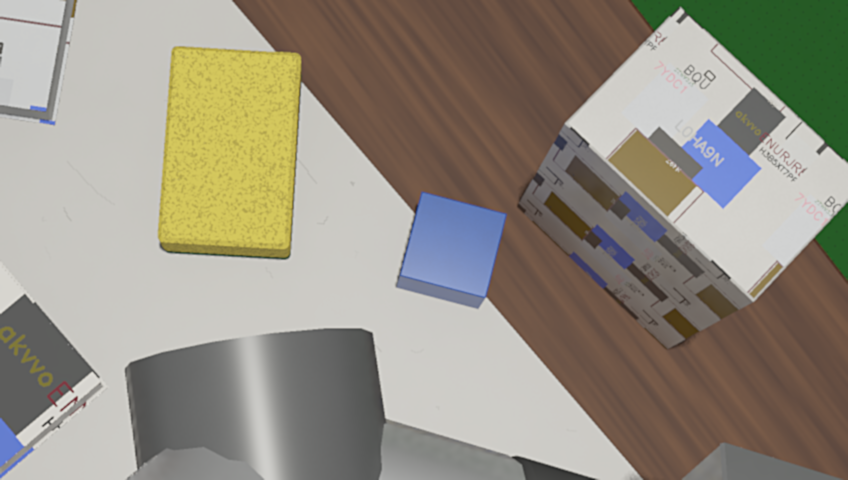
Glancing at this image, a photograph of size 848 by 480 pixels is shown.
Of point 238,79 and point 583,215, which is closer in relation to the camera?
point 583,215

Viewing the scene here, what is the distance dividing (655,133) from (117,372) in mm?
283

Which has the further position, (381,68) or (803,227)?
(381,68)

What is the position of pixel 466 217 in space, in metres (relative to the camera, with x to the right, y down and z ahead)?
(0.019, -0.010, 0.779)

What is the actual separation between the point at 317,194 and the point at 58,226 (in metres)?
0.119

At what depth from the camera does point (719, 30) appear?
72.15 inches

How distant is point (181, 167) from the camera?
78.1 centimetres

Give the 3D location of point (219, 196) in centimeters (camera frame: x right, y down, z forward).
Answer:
(-9.0, -1.9, 77.9)

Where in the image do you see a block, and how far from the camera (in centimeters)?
[451,250], 77.6 centimeters

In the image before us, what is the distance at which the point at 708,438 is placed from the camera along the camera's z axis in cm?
80.8

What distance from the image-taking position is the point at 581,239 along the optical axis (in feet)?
2.540

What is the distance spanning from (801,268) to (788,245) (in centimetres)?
17.8

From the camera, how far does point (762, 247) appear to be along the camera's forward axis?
650 millimetres

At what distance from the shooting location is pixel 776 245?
25.62 inches

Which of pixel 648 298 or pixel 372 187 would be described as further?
pixel 372 187

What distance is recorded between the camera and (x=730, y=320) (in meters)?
0.818

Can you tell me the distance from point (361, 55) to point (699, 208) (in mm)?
233

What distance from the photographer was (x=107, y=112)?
817 mm
